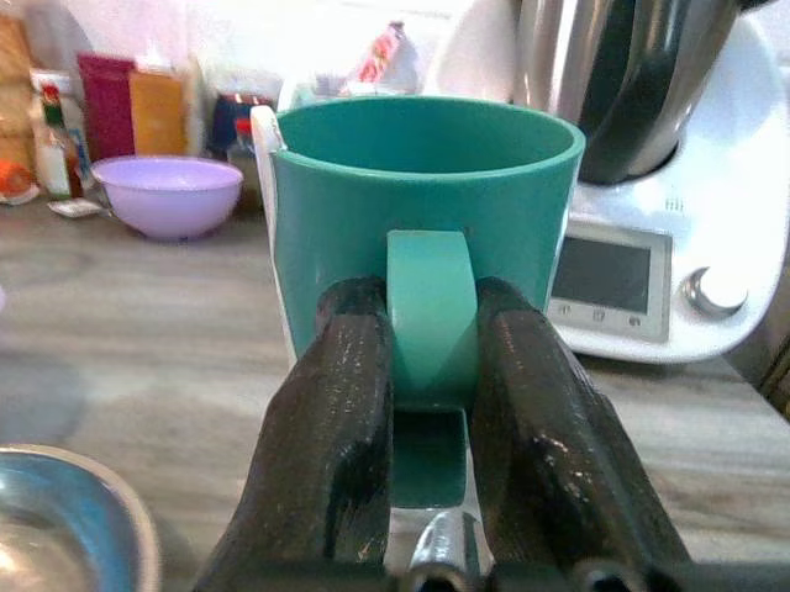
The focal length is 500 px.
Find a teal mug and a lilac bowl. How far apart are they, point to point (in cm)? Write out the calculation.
Teal mug: at (432, 194), depth ≈ 9.0 cm
Lilac bowl: at (174, 197), depth ≈ 46.9 cm
Gap in the image plane ≈ 22.4 cm
Depth gap = 46.9 - 9.0 = 37.9 cm
Distance = sqrt(gap in the image plane^2 + depth gap^2) = sqrt(22.4^2 + 37.9^2) = 44.0 cm
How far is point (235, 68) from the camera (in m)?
0.633
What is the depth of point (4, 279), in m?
0.391
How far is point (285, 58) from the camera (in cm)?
62.7
